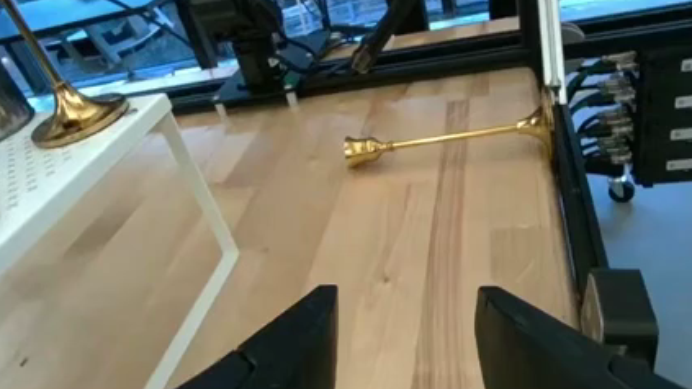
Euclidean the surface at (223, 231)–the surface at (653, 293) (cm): 124
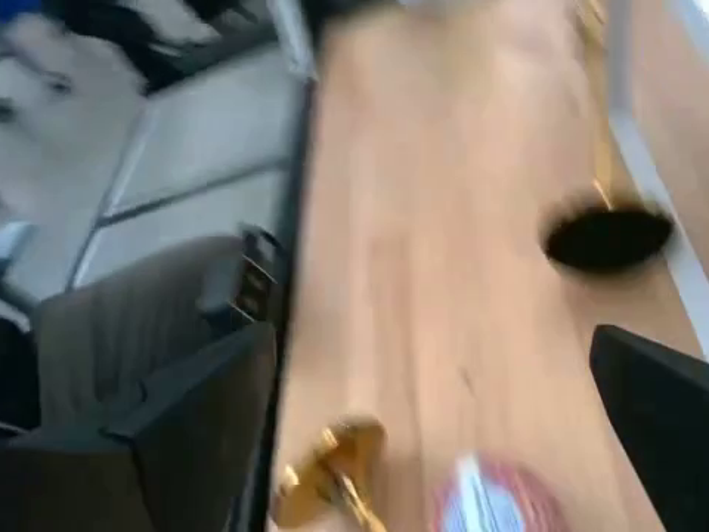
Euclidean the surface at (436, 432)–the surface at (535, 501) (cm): 8
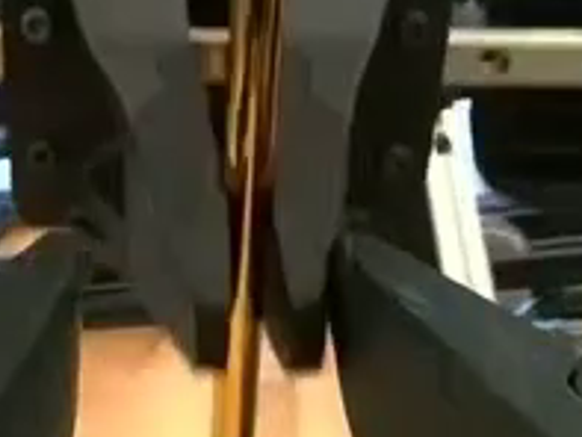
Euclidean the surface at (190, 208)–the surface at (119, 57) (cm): 3
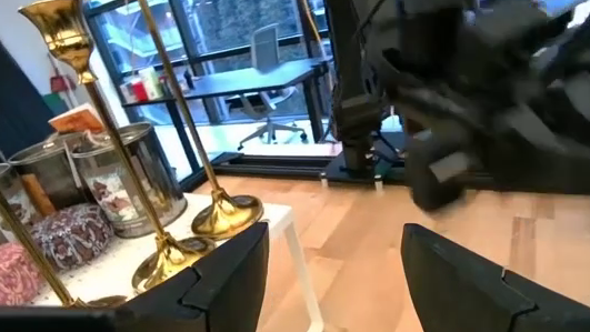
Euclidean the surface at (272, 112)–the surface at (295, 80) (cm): 156
